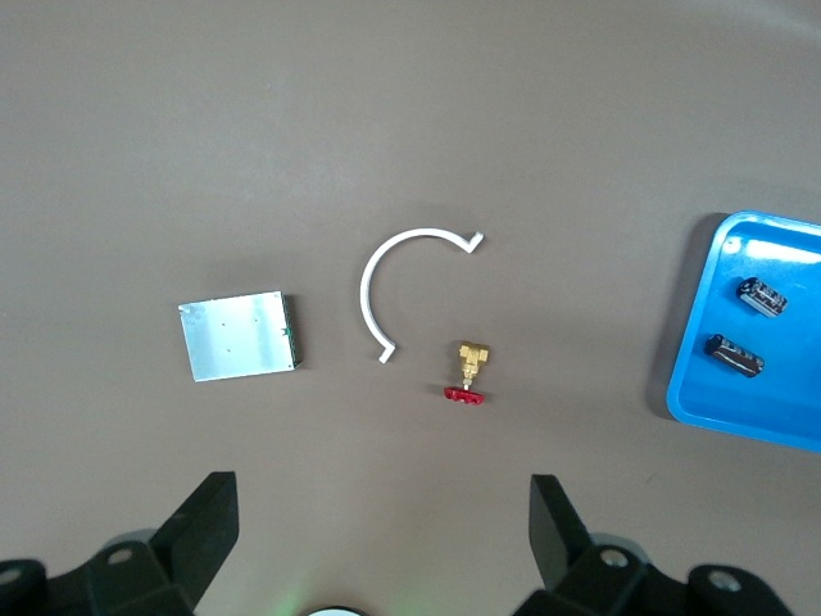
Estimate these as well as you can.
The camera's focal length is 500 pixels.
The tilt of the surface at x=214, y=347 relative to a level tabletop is 1 deg.
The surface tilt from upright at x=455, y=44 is 90 deg.
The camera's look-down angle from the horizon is 81 deg.
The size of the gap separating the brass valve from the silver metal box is 20 centimetres.
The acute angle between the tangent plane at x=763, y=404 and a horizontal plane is 1 deg.
